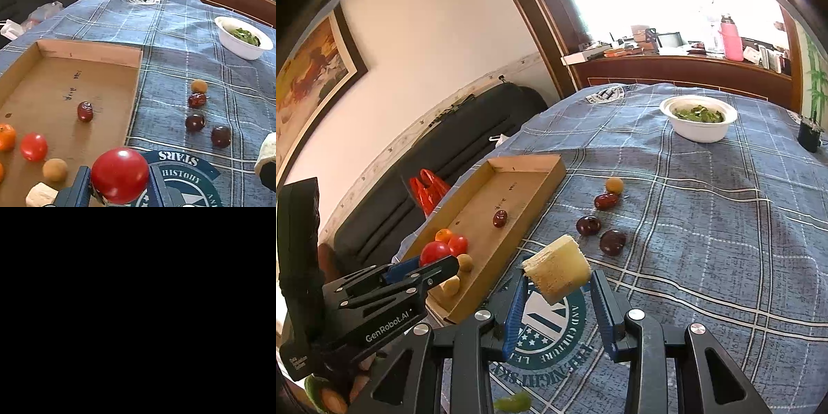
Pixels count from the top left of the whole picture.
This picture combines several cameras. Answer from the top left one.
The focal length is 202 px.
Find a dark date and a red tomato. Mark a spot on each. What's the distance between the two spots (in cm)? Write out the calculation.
Dark date: at (85, 111), depth: about 25.5 cm
Red tomato: at (119, 175), depth: about 10.3 cm
Gap in the image plane: about 5.9 cm
Depth gap = 25.5 - 10.3 = 15.2 cm
Straight-line distance = sqrt(gap in the image plane^2 + depth gap^2) = sqrt(5.9^2 + 15.2^2) = 16.3 cm
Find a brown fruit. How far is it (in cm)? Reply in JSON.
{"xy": [55, 169], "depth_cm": 19.9}
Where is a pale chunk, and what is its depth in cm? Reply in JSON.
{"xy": [39, 196], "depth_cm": 17.0}
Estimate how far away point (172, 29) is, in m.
0.440
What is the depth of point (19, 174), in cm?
21.2
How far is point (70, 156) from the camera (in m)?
0.231
